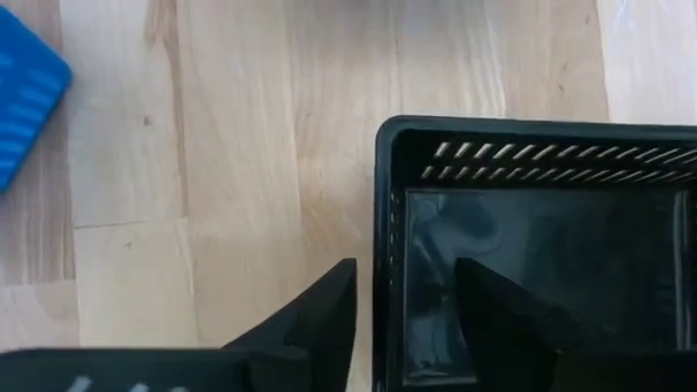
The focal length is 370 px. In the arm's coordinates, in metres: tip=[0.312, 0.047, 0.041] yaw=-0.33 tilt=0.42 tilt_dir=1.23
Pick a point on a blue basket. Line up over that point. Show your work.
Blue basket: at (35, 70)
Where the gripper would land: (396, 261)
Gap right in the image ≈ -0.129 m
Gap up in the image ≈ 0.067 m
Image right, in the arm's axes = (cos(yaw), sin(yaw)) = (cos(-0.33), sin(-0.33)) = (0.946, -0.324)
Image up, in the arm's axes = (-sin(yaw), cos(yaw)) = (0.324, 0.946)
Move = gap right × image right + gap up × image up = -0.129 × (0.946, -0.324) + 0.067 × (0.324, 0.946) = (-0.100, 0.105) m
Goal = tip + move = (0.312, 0.047) + (-0.100, 0.105) = (0.212, 0.152) m
Distance to move = √((-0.100)² + 0.105²) = 0.145 m
Lined up already (within 0.02 m)? 0.145 ≥ 0.02, so no
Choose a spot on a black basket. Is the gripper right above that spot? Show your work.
Black basket: at (587, 206)
Where the gripper would land: (396, 261)
Gap right in the image ≈ 0.081 m
Gap up in the image ≈ 0.022 m
Image right, in the arm's axes = (cos(yaw), sin(yaw)) = (cos(-0.33), sin(-0.33)) = (0.946, -0.324)
Image up, in the arm's axes = (-sin(yaw), cos(yaw)) = (0.324, 0.946)
Move = gap right × image right + gap up × image up = 0.081 × (0.946, -0.324) + 0.022 × (0.324, 0.946) = (0.084, -0.005) m
Goal = tip + move = (0.312, 0.047) + (0.084, -0.005) = (0.396, 0.042) m
Distance to move = √(0.084² + (-0.005)²) = 0.084 m
Lined up (within 0.02 m)? 0.084 ≥ 0.02, so no
